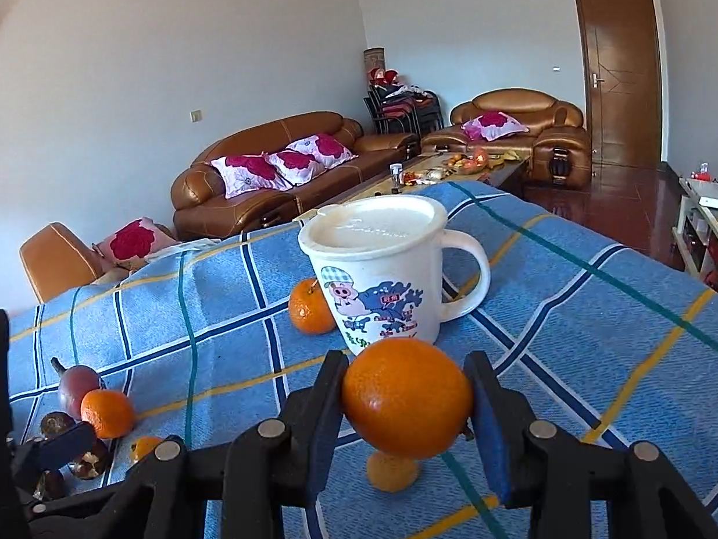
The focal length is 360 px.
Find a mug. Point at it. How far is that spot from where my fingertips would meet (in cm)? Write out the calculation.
Where the fingertips would meet: at (406, 366), depth ≈ 12.9 cm
Mug: at (375, 252), depth ≈ 19.7 cm
Ahead = object depth − fingertip depth = 19.7 − 12.9 = 6.8 cm
Right of the fingertips ≈ -1.7 cm
Down from the fingertips ≈ -4.5 cm
Distance = √(ahead² + right² + down²) = √(6.8² + (-1.7)² + (-4.5)²) = 8.3 cm
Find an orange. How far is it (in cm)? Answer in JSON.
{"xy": [407, 399], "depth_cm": 8.9}
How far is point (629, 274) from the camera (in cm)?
20.0
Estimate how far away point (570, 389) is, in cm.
18.1
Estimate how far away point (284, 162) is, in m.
2.422
